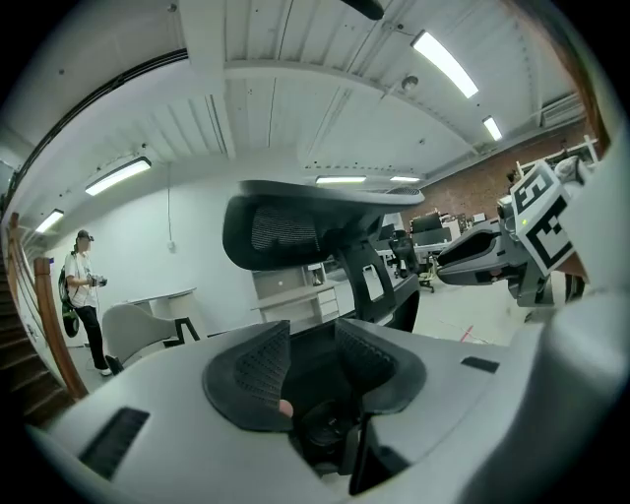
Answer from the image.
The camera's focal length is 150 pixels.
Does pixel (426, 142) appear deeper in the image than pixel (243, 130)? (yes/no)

Yes

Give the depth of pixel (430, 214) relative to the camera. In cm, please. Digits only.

224

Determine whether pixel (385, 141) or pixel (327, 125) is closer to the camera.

pixel (327, 125)

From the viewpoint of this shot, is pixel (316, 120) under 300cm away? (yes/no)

Yes

